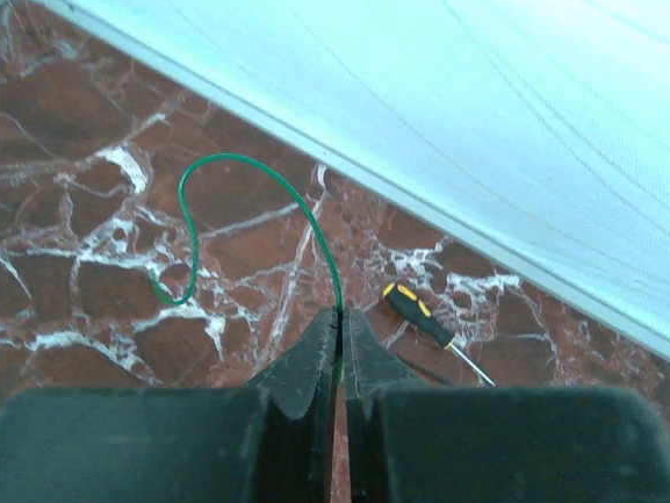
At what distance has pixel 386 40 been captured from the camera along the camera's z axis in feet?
1.258

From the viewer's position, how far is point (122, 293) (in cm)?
41.2

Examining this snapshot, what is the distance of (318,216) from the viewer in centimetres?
48.5

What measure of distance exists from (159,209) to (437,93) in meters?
0.285

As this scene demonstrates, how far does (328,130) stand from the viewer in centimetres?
50.9

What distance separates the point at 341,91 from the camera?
0.453 meters

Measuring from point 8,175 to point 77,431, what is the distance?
50.1cm

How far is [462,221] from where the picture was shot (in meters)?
0.512

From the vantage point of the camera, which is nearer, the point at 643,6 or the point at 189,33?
the point at 643,6

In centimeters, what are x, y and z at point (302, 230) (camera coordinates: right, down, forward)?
(-3.4, -2.1, 47.5)

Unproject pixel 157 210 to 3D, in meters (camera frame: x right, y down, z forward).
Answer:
(-0.174, -0.040, 0.451)

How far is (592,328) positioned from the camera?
49.9 centimetres

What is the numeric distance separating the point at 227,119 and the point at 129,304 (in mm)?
230

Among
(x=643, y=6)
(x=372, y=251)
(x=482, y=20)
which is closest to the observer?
(x=643, y=6)

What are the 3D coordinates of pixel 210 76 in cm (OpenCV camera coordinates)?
(-14.1, -19.9, 52.2)

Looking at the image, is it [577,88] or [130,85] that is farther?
[130,85]

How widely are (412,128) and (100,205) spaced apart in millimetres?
311

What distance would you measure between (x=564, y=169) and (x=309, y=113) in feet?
0.870

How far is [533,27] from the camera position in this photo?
1.037ft

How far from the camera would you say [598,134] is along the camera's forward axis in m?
0.356

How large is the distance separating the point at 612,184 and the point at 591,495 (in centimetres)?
42.5

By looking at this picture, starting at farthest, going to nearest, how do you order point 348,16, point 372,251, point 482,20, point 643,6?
point 372,251
point 348,16
point 482,20
point 643,6
